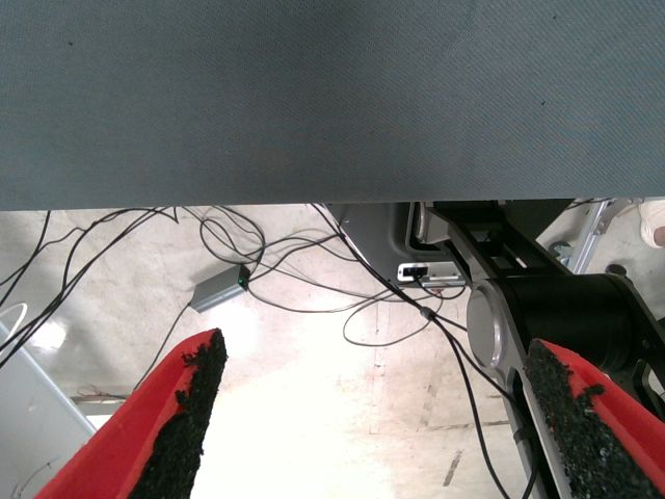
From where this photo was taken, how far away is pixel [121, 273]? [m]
1.38 m.

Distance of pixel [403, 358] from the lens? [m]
1.78 m.

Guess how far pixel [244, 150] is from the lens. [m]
0.15 m.

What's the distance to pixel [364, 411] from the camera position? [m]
2.09 m.

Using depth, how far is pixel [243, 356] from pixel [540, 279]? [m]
1.44 m.

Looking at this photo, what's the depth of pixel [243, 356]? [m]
1.72 m.

